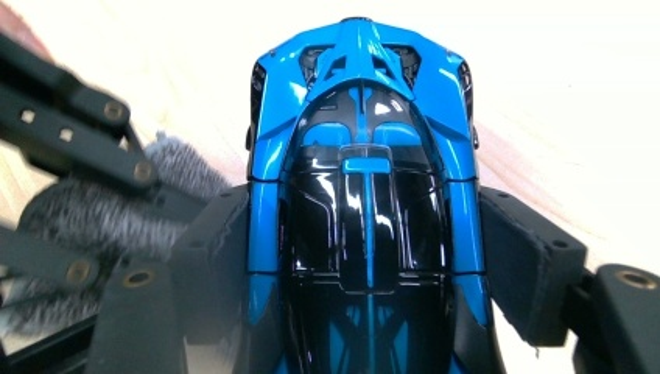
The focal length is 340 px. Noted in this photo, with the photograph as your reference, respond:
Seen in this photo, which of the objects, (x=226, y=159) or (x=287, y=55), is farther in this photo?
(x=226, y=159)

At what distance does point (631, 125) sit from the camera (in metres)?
0.200

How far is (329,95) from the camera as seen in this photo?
88 mm

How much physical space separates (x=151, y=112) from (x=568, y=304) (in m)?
0.249

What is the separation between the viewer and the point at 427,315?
0.253 ft

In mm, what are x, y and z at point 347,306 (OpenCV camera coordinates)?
(4, 28, 78)

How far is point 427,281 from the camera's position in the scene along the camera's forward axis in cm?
7.8

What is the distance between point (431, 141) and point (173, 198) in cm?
8.8

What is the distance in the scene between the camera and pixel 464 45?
9.27 inches

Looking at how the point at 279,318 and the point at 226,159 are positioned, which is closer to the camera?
the point at 279,318

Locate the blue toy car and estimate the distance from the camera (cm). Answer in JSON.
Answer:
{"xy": [361, 156], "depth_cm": 8.2}

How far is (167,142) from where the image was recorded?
0.443 ft

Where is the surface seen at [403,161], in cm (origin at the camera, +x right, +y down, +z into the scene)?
(1.8, -0.6, 8.2)

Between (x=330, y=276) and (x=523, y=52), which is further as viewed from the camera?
(x=523, y=52)

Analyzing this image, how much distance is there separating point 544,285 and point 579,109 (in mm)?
194

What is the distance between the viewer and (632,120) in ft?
0.659

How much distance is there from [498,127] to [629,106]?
0.264 feet

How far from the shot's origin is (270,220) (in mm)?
79
